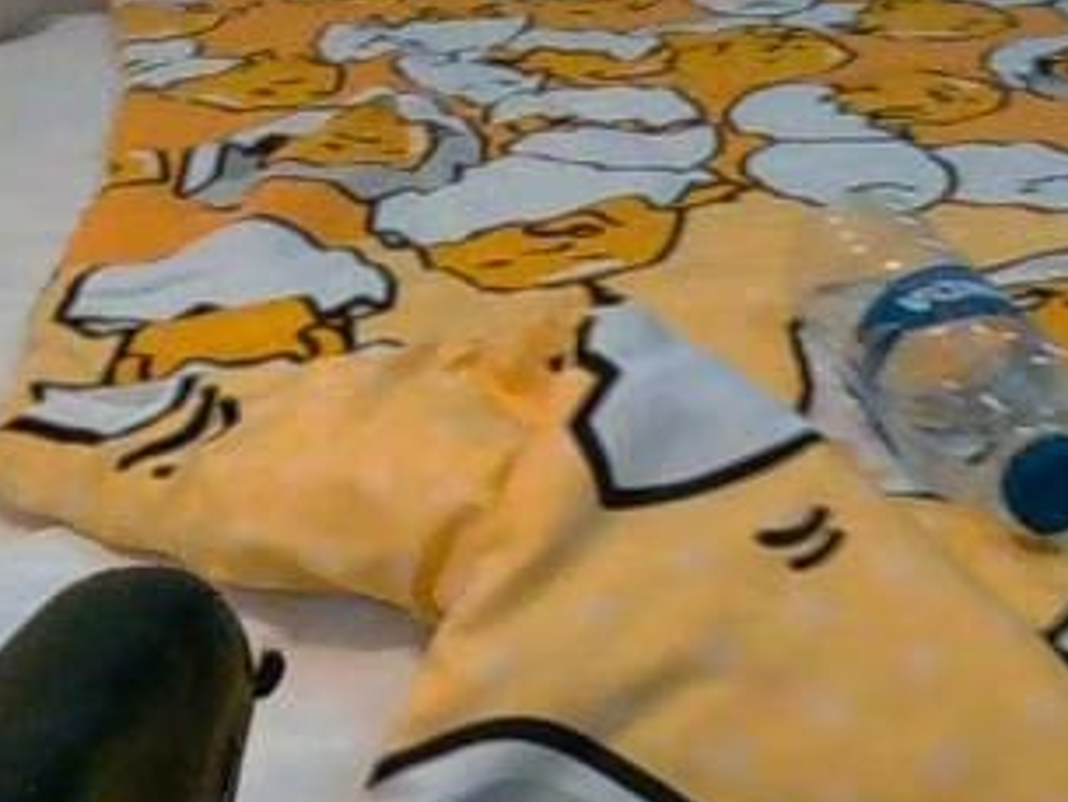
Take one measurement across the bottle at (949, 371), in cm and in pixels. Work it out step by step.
Real span ≈ 6.1 cm
Endpoints: (882, 438), (1016, 305)
Apparent span = √((1016 − 882)² + (438 − 305)²) = 189 px
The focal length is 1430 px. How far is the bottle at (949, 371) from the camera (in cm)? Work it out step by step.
Distance from the camera = focal length × real span / apparent span = 1430 × 6.1 / 189 = 46.2 cm
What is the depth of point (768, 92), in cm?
91.3
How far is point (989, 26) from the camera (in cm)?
106.1
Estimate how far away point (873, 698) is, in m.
0.344
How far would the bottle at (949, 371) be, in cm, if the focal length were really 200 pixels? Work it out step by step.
Distance from the camera = focal length × real span / apparent span = 200 × 6.1 / 189 = 6.5 cm
